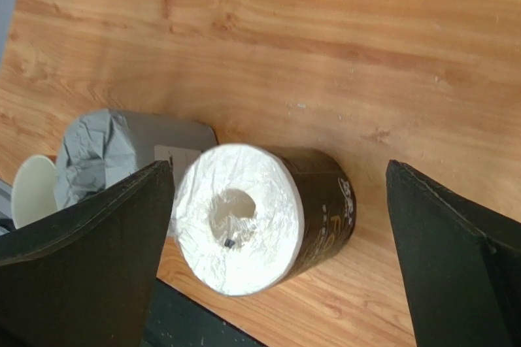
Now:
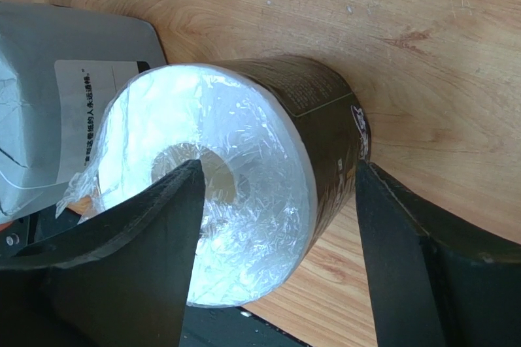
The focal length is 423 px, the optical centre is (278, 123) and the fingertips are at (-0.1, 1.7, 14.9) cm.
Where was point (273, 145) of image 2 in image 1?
[280, 190]
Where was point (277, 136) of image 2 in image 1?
[283, 185]
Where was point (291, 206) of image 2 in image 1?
[288, 224]
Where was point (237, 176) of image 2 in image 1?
[259, 208]
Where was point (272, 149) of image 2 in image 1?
[279, 192]
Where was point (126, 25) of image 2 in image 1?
[196, 127]
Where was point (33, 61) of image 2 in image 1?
[144, 144]
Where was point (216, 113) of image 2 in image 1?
[248, 171]
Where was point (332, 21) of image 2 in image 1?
[329, 125]
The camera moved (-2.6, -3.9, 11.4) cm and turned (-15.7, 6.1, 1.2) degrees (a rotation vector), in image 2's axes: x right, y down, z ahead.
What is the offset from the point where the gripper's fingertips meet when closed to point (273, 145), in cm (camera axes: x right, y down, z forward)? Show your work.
Match in image 1: (280, 190)
Lens distortion: small
Without the rotation = (280, 190) rotated by (15.7, -6.1, -1.2) degrees = (235, 74)
Shift in y = 74 - 145 = -71 px
Pixels from centre = 74 - 123 = -49 px
Depth = (focal length * move down - pixels from centre * move ahead) / shift = (423 * (-3.9) - (-49) * 11.4) / (-71) = (-1649.7 - (-558.6)) / (-71) = -1091.1 / (-71) = 15.4 cm
Right of the camera = (x - centre x) * depth / focal length = (273 - 278) * 15.4 / 423 = -0.2 cm
Down from the camera = (y - centre y) * depth / focal length = (145 - 123) * 15.4 / 423 = 0.8 cm
Offset = (right, down, depth) - fingertips = (-0.2, 0.8, 15.4) - (-0.1, 1.7, 14.9) = (-0.1, -0.9, 0.5) cm
Between the fingers? maybe
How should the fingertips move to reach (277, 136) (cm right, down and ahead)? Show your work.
Match in image 1: (283, 185)
Lens distortion: small
Without the rotation = (283, 185) rotated by (15.7, -6.1, -1.2) degrees = (238, 69)
Shift in y = 69 - 136 = -67 px
Pixels from centre = 69 - 123 = -54 px
Depth = (focal length * move down - pixels from centre * move ahead) / shift = (423 * (-3.9) - (-54) * 11.4) / (-67) = (-1649.7 - (-615.6)) / (-67) = -1034.1 / (-67) = 15.4 cm
Right of the camera = (x - centre x) * depth / focal length = (277 - 278) * 15.4 / 423 = 0.0 cm
Down from the camera = (y - centre y) * depth / focal length = (136 - 123) * 15.4 / 423 = 0.5 cm
Offset = (right, down, depth) - fingertips = (0.0, 0.5, 15.4) - (-0.1, 1.7, 14.9) = (0.1, -1.2, 0.5) cm
Between the fingers? maybe
